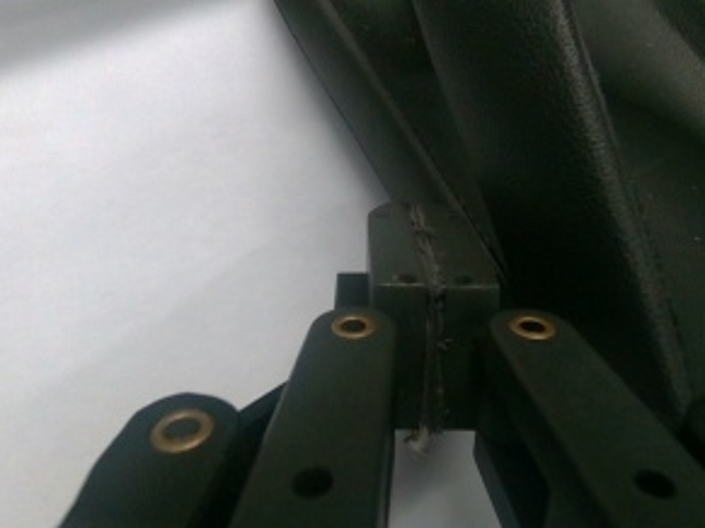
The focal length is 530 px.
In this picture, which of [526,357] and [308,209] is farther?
[308,209]

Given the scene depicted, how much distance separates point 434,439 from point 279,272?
0.162 ft

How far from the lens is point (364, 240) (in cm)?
12.6

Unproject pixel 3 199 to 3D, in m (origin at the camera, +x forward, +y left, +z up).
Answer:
(0.122, 0.079, 0.015)

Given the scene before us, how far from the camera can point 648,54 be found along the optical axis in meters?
0.167

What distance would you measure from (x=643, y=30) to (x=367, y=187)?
0.119m

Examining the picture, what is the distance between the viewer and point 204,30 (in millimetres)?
150

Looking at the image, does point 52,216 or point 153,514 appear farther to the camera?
point 52,216

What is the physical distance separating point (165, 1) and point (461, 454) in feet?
0.477

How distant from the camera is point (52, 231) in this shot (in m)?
0.120

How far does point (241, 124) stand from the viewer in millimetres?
137

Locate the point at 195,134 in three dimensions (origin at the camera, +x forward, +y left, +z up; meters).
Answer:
(0.134, 0.040, 0.033)

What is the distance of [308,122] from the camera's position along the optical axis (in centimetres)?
13.9

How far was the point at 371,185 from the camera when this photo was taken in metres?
0.131

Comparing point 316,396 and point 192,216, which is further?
point 192,216

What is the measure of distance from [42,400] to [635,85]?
7.23 inches

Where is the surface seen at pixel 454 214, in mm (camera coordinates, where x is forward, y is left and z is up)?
(102, -20, 10)

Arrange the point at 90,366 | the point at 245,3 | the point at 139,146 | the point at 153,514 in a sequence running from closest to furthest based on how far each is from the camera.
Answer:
the point at 153,514
the point at 90,366
the point at 139,146
the point at 245,3

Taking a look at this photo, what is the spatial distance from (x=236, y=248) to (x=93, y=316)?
3.3 centimetres

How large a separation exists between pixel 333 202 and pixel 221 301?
0.118 ft

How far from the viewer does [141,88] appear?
13.9 centimetres

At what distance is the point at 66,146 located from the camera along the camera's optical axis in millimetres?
129

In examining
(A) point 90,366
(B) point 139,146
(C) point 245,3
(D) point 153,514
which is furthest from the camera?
(C) point 245,3
